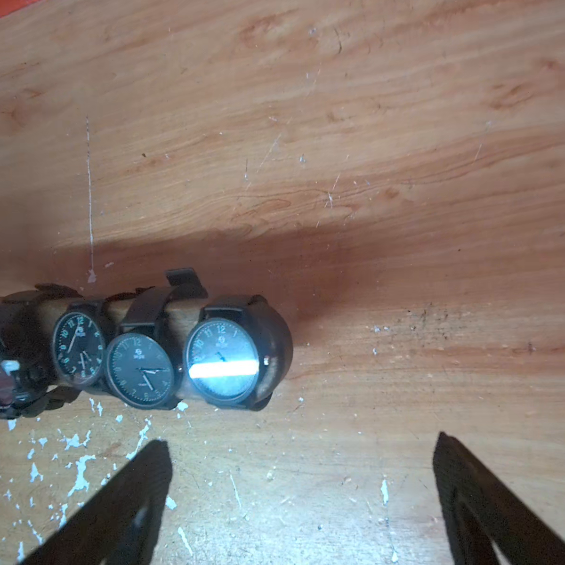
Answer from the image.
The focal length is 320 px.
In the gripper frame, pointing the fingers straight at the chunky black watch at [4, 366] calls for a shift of 162 millimetres to the left and 29 millimetres down.
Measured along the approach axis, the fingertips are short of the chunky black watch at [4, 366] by 68 millimetres.
